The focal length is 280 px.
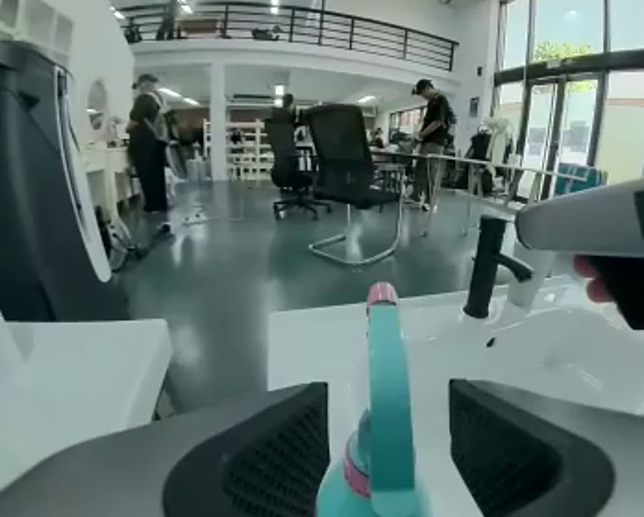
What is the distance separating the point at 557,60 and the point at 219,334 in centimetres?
567.9

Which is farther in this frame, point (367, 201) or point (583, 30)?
point (583, 30)

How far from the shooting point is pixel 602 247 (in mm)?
80

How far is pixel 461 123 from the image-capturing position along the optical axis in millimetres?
5159

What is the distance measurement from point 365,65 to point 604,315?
587.6cm

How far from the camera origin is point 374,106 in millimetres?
5664

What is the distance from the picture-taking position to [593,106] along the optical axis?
254.0cm

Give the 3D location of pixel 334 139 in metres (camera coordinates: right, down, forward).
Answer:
(0.055, -0.716, 1.619)

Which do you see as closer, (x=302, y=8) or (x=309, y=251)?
(x=309, y=251)

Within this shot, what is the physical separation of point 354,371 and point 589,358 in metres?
0.408

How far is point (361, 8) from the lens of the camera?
438.2 cm

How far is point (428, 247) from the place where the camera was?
2097mm

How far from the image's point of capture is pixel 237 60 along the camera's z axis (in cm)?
445.4

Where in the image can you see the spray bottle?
(372, 471)

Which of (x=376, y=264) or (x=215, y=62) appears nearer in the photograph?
(x=376, y=264)

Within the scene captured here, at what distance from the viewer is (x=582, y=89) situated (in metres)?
2.658

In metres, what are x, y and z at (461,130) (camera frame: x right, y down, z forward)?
(2.931, -2.807, 5.187)

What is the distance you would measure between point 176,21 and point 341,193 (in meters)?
5.599
